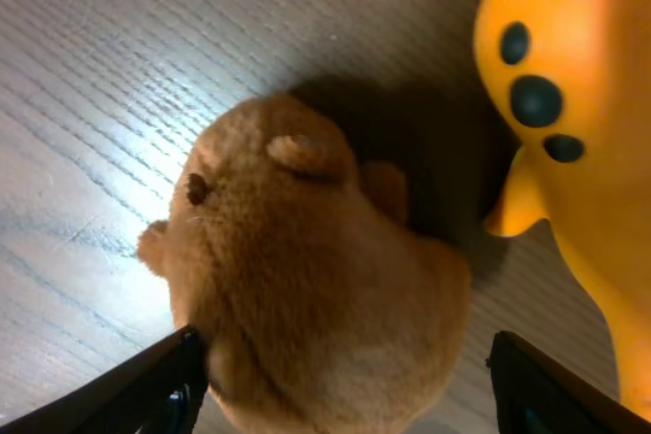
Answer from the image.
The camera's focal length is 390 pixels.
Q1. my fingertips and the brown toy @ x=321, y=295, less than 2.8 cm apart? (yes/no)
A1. yes

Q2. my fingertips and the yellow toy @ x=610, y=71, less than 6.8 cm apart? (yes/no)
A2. no

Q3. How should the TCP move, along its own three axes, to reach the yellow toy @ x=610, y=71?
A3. right by 5.7 cm; up by 6.5 cm; forward by 1.8 cm

